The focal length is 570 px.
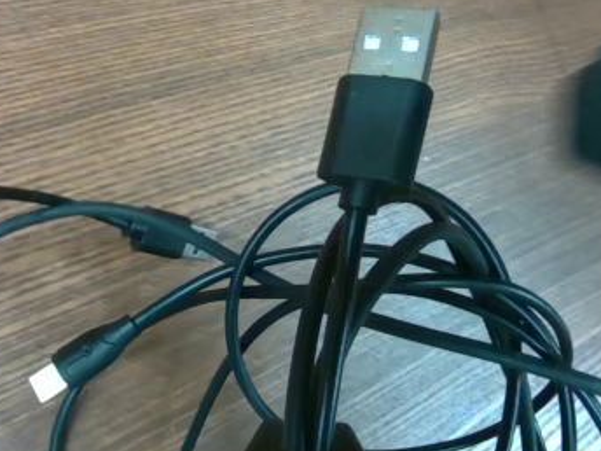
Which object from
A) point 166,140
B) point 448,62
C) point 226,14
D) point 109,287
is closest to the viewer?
point 109,287

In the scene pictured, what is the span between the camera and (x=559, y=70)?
0.314 m

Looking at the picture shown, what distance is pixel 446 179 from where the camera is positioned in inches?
10.33

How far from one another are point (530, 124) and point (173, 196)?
191 millimetres

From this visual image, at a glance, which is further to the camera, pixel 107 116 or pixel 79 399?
pixel 107 116

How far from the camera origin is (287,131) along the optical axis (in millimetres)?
233

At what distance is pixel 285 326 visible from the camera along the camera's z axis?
21.3 cm

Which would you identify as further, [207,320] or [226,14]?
[226,14]

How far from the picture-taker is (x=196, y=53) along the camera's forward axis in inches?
8.82

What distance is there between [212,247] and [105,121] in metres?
0.060

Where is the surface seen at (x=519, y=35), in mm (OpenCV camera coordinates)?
(118, -102, 306)

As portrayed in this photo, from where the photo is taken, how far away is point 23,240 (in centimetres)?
18.3

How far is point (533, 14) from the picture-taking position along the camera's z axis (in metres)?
0.315

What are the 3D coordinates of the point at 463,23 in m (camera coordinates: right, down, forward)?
(0.083, -0.102, 0.290)

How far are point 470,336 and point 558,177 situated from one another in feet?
0.347

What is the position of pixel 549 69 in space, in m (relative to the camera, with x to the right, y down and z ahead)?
(0.136, -0.085, 0.310)

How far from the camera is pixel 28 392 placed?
174mm

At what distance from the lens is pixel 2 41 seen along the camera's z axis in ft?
0.640

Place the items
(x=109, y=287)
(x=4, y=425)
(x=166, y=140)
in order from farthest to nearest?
(x=166, y=140), (x=109, y=287), (x=4, y=425)

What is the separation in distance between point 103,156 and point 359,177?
12.9cm

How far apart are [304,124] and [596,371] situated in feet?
0.622

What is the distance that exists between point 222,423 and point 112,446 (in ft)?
0.121

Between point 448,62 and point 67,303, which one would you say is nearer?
point 67,303
